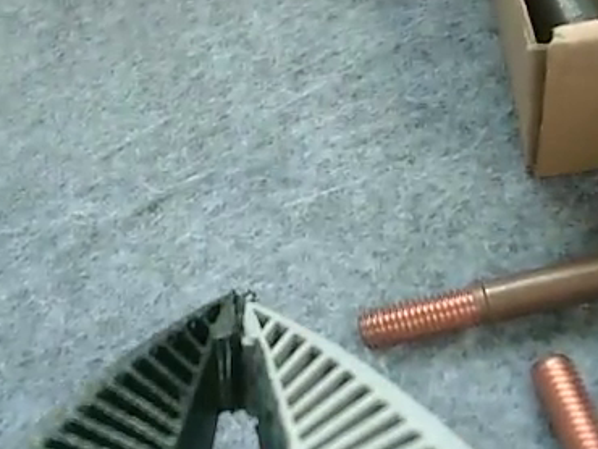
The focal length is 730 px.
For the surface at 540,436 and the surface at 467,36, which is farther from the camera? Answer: surface at 467,36
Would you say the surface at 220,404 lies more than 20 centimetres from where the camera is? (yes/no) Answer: no
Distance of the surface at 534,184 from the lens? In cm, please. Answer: 18.2
